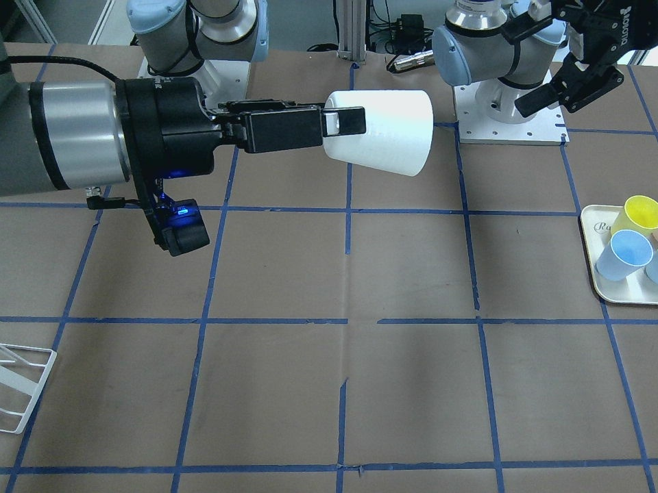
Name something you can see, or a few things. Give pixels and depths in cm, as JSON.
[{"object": "cream plastic tray", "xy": [598, 222], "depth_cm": 98.0}, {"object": "blue cup near tray corner", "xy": [626, 250], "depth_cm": 90.6}, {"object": "yellow cup", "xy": [641, 213], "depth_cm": 93.9}]
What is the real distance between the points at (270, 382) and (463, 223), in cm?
47.6
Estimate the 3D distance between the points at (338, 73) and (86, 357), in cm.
80.7
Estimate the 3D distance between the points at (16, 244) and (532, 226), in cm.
99.9
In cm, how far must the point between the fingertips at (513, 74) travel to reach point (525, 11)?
5.5
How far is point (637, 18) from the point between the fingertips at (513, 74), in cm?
11.1
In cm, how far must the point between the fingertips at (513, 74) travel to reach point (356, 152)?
16.0
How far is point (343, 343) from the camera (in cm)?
83.2
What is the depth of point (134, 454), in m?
0.727
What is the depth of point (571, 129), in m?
1.107
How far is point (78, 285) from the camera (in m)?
0.863
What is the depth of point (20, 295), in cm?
84.6
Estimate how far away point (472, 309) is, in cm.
87.3
